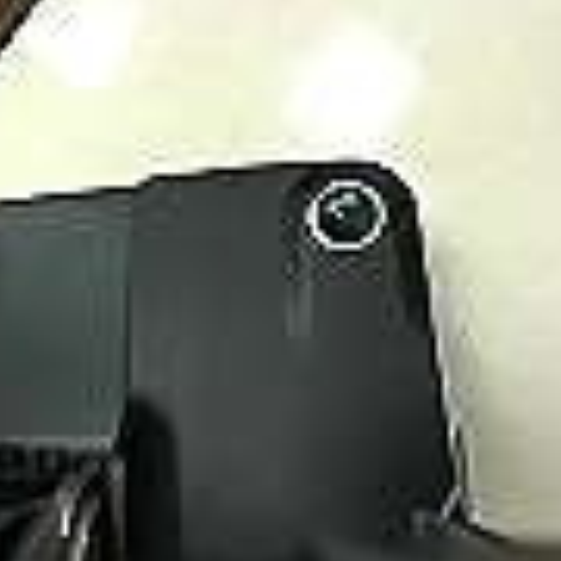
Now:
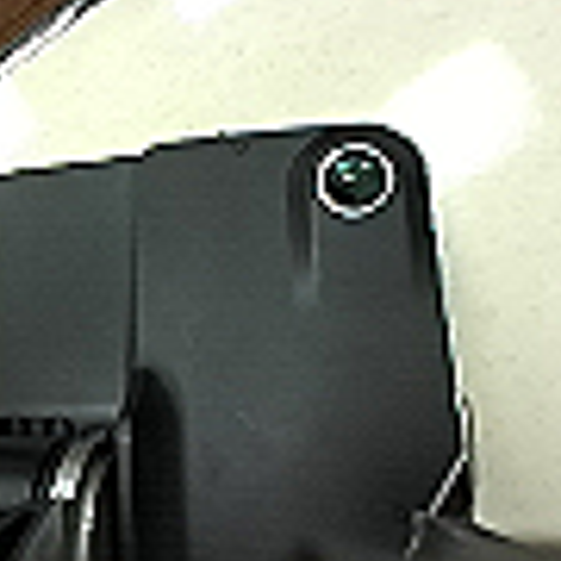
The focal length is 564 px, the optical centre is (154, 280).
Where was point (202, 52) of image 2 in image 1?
[90, 86]
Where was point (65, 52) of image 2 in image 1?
out of view
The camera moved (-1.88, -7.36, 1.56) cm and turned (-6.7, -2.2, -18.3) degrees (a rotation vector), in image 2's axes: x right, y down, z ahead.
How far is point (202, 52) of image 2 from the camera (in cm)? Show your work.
In image 1: (90, 86)
Lens distortion: small
With the camera's turn undone = (90, 86) rotated by (6.7, 2.2, 18.3) degrees = (187, 3)
Shift in y = 3 - 52 = -49 px
Pixels from centre = 3 - 280 = -277 px
Depth = (focal length * move down - pixels from centre * move ahead) / shift = (564 * (-7.36) - (-277) * 1.56) / (-49) = (-4151.04 - (-432.12)) / (-49) = -3718.92 / (-49) = 75.9 cm
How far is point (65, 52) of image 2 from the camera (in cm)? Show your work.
In image 1: out of view, so can't triangulate
Depth ~ 79.1 cm
